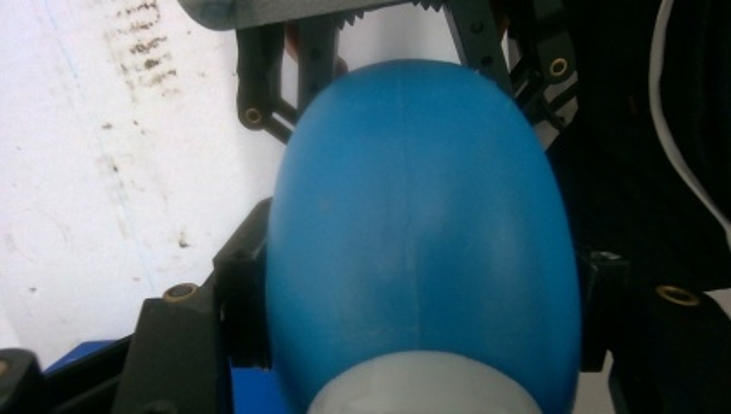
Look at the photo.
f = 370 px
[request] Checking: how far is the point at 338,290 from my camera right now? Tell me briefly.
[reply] 0.064 m, roughly.
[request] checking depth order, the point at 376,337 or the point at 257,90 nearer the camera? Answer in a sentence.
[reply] The nearer one is the point at 376,337.
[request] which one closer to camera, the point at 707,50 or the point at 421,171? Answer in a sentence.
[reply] I'd say the point at 421,171.
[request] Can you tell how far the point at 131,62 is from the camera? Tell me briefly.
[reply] About 0.259 m.
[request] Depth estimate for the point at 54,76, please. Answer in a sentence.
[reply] I'd estimate 0.267 m.
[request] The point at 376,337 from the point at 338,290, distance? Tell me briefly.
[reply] Close to 0.010 m.
